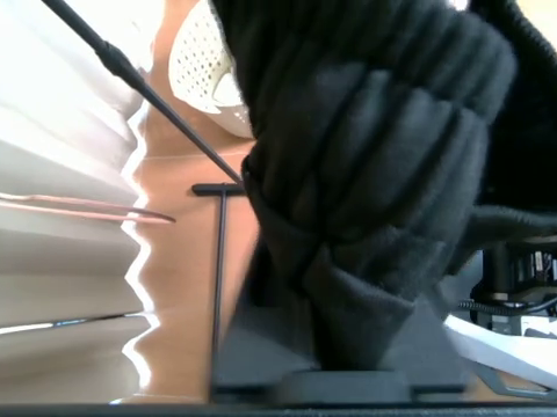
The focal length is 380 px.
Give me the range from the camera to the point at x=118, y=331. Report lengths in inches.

The depth is 47.3 in.

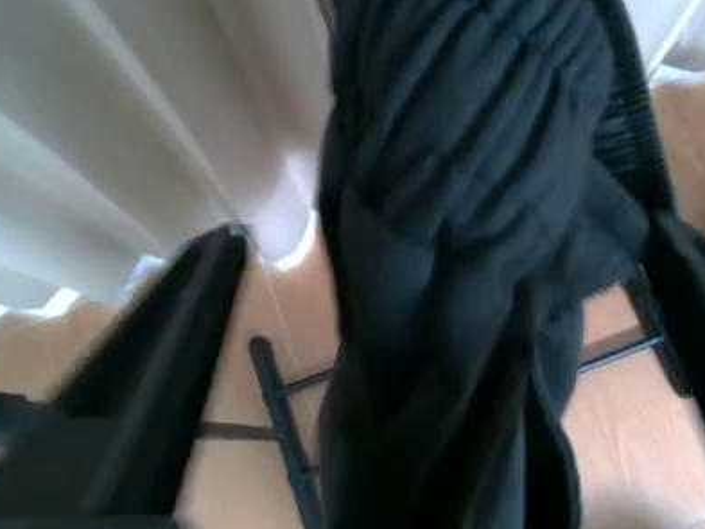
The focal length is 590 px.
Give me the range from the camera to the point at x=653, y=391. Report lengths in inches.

The depth is 43.4 in.

